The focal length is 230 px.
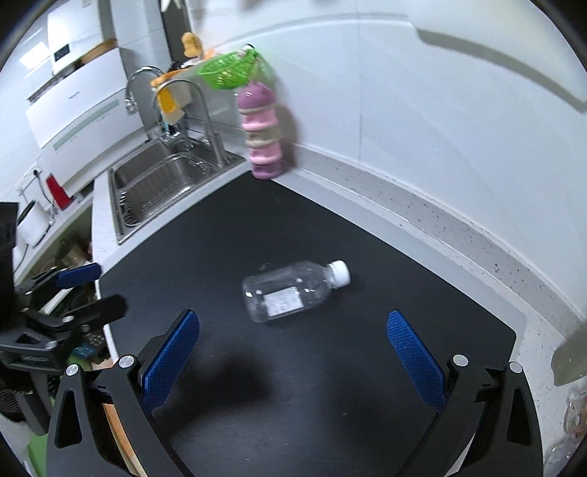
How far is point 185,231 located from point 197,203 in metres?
0.09

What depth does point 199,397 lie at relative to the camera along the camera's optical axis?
0.21 m

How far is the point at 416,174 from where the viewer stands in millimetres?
318

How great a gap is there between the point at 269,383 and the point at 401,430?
0.17m

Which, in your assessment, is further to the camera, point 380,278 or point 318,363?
point 380,278

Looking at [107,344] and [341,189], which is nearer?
[107,344]

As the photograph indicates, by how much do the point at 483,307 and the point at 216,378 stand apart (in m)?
0.39

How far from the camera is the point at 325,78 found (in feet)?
1.07

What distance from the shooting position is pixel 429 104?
23.0 cm

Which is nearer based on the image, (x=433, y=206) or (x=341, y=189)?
(x=433, y=206)

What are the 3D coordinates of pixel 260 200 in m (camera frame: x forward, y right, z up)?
(0.457, -0.066, 0.078)

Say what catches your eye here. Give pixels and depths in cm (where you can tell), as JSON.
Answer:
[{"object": "white appliance", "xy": [79, 101]}, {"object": "bottle", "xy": [292, 291], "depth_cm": 28.8}]

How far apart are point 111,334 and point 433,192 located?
0.59m

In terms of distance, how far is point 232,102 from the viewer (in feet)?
1.87

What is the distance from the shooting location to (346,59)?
0.27 metres

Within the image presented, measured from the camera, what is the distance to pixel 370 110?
31.0 centimetres

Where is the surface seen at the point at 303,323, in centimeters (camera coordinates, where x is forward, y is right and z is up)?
(27.6, 1.3, -10.7)

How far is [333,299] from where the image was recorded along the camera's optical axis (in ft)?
0.97
